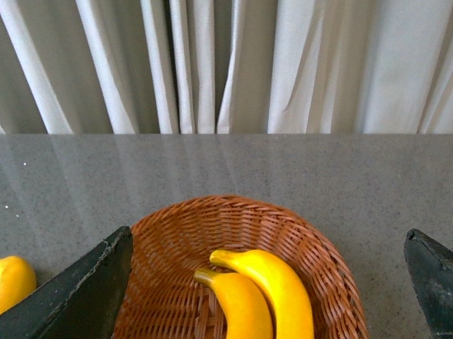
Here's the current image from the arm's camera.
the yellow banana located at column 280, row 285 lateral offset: 3cm right
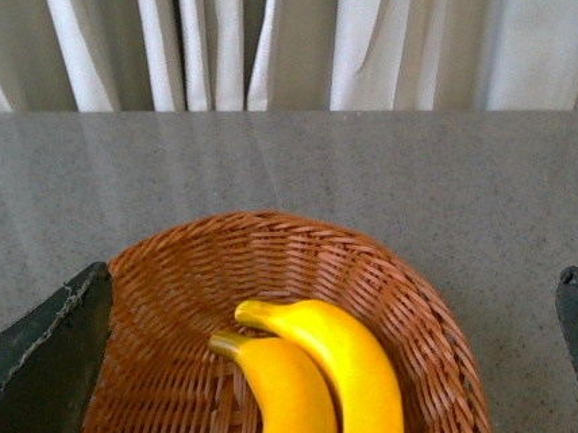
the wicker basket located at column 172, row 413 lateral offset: 8cm left
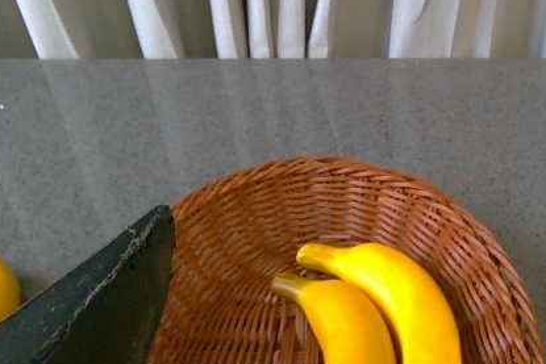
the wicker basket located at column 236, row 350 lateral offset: 8cm left
